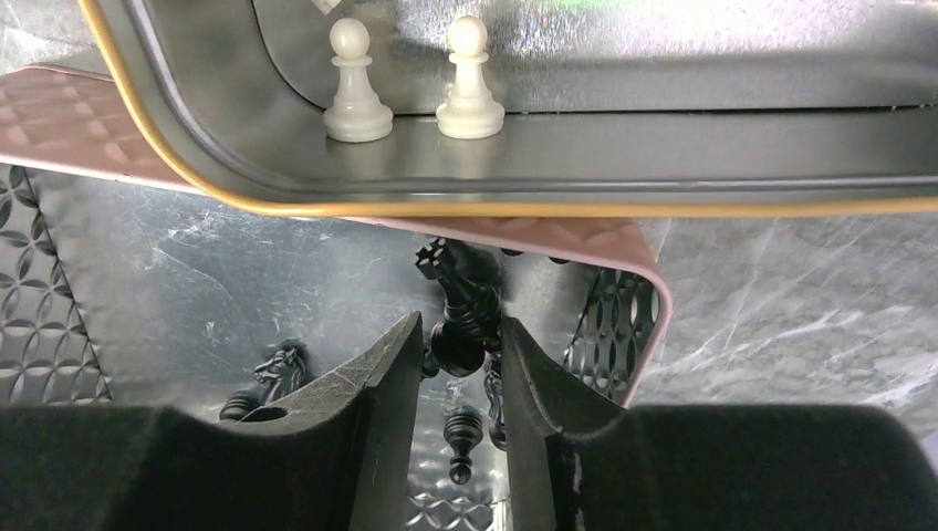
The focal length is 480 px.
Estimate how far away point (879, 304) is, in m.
0.16
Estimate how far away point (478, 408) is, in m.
0.19
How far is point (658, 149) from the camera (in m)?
0.10
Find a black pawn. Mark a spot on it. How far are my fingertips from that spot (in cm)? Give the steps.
Where the fingertips would meet: at (459, 323), depth ~ 14.9 cm
Black pawn: at (464, 425), depth ~ 18.9 cm
Ahead = object depth - fingertip depth = 18.9 - 14.9 = 4.0 cm
Right of the fingertips ~ 0.0 cm
Down from the fingertips ~ 4.5 cm
Distance = sqrt(ahead**2 + right**2 + down**2) = sqrt(4.0**2 + 0.0**2 + 4.5**2) = 6.0 cm
